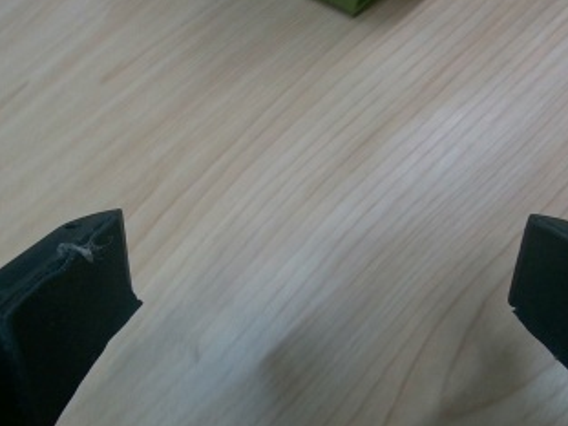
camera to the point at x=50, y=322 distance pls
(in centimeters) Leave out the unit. 6.5
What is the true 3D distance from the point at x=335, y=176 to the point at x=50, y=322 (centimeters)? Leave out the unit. 10.5
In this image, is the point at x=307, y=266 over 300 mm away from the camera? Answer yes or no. no
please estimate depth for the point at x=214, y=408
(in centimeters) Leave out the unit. 12.1
